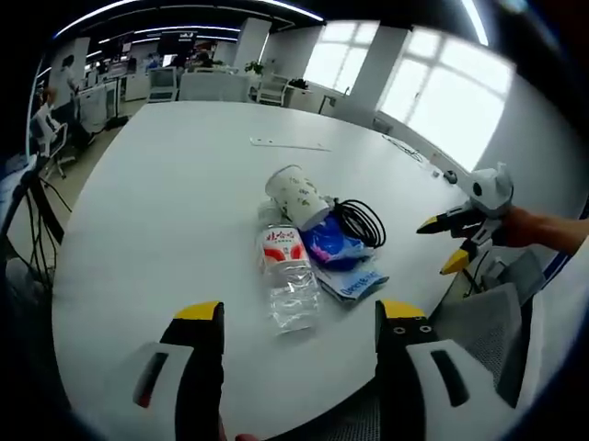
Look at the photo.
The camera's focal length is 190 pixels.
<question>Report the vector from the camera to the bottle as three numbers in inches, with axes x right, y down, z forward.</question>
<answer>(-0.4, 2.6, 7.4)</answer>
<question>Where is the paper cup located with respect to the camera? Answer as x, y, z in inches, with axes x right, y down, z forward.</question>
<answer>(-0.6, -1.7, 10.2)</answer>
